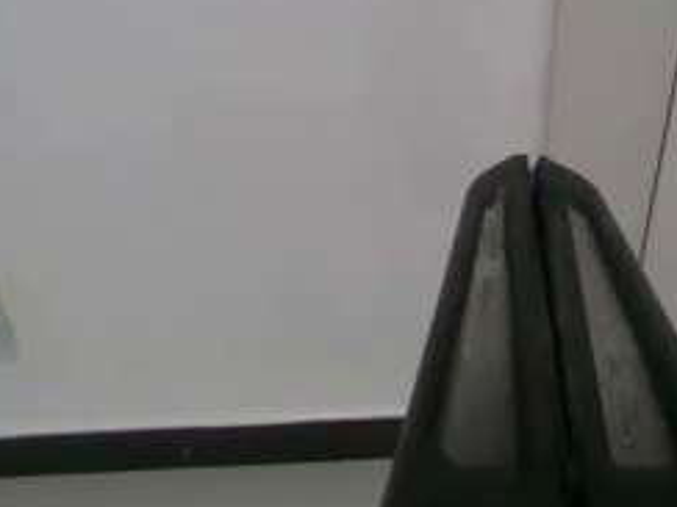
How far is the spot at pixel (320, 120) from where the picture was taken?
(A) 280.9 centimetres (B) 510.7 centimetres (C) 154.5 centimetres (D) 85.0 centimetres
(D)
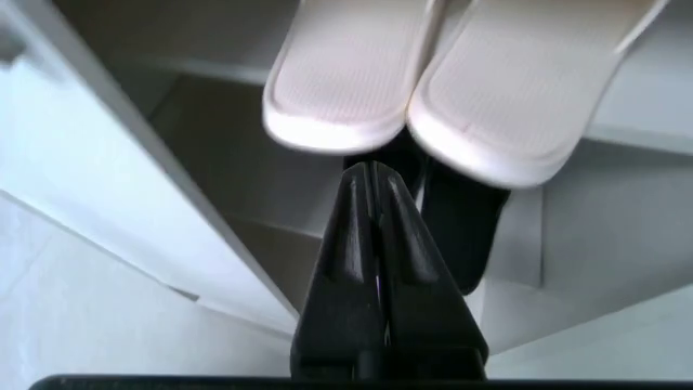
How far is the spot at pixel (27, 333) from where the picture was taken?
(A) 136.1 centimetres (B) 77.1 centimetres
(B)
